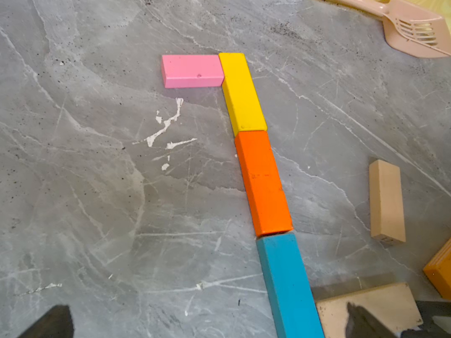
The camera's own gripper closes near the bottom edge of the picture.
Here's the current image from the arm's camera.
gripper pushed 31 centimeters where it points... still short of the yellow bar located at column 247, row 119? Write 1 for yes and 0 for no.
0
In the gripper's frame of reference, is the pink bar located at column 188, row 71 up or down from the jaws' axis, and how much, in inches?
up by 1.5 inches
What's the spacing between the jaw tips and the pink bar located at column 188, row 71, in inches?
8.9 inches
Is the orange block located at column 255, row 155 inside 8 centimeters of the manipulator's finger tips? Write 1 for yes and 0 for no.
0
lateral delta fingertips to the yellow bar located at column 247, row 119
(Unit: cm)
right by 4.2 centimeters
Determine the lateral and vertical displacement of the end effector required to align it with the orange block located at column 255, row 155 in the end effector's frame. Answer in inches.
right by 1.9 inches, down by 0.8 inches
